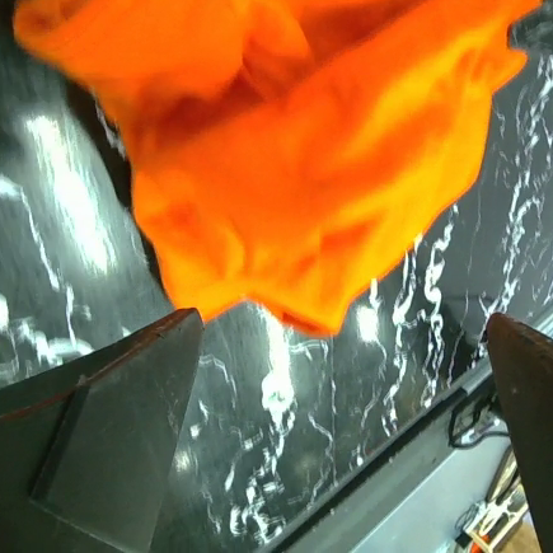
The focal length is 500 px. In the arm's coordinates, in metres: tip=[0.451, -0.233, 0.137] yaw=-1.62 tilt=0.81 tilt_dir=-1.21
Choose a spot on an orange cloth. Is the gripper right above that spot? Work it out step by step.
Orange cloth: at (294, 89)
Spot straight below the gripper: (197, 213)
Offset right in the image ≈ 0.047 m
Offset up in the image ≈ 0.043 m
Image right, in the arm's axes = (cos(yaw), sin(yaw)) = (cos(-1.62), sin(-1.62)) = (-0.049, -0.999)
Image up, in the arm's axes = (-sin(yaw), cos(yaw)) = (0.999, -0.049)
Move = offset right × image right + offset up × image up = 0.047 × (-0.049, -0.999) + 0.043 × (0.999, -0.049) = (0.041, -0.049) m
New position = tip + move = (0.451, -0.233) + (0.041, -0.049) = (0.492, -0.282) m
Distance to move = √(0.041² + (-0.049)²) = 0.064 m
Lined up (within 0.02 m)? 0.064 ≥ 0.02, so no
